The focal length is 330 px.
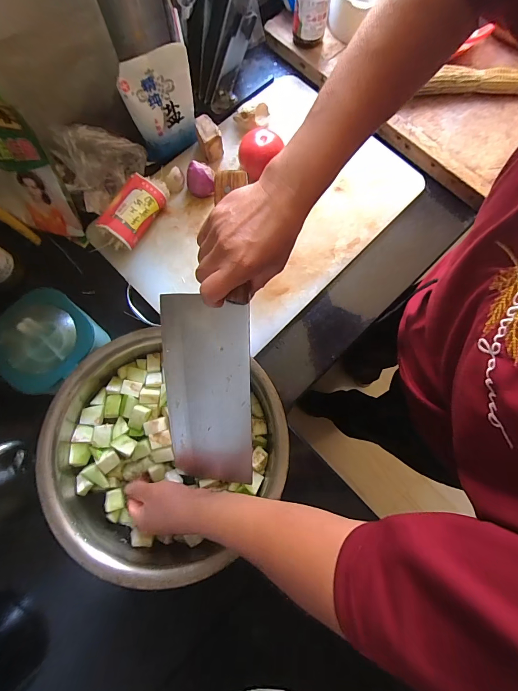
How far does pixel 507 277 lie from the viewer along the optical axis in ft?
0.721

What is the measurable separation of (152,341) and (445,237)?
53.0 centimetres

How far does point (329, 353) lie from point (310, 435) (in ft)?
3.247

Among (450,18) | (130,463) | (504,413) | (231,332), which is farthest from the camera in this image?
(130,463)

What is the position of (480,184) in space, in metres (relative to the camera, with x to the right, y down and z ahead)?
(0.373, -0.272, 0.555)

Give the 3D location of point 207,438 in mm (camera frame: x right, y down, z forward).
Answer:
(-61, 111, 394)

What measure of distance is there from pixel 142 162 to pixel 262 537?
56.0 centimetres

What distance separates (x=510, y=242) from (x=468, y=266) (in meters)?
0.040

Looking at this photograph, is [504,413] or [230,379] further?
[230,379]

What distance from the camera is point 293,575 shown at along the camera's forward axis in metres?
0.255

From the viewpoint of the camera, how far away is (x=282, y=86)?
64.3 centimetres

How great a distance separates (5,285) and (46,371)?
0.169m

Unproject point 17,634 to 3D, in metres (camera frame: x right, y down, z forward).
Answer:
(-0.333, 0.399, 0.455)

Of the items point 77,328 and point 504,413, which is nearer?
point 504,413

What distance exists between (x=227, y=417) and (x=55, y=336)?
0.900 ft

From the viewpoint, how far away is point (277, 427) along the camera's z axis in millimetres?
392

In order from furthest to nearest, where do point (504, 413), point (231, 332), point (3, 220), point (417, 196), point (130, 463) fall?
point (417, 196) → point (3, 220) → point (130, 463) → point (231, 332) → point (504, 413)

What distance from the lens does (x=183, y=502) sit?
1.150ft

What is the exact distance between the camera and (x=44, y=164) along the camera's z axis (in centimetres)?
44.2

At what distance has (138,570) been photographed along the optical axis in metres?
0.355

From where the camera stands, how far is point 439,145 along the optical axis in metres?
0.577

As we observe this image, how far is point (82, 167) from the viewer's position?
0.481 meters
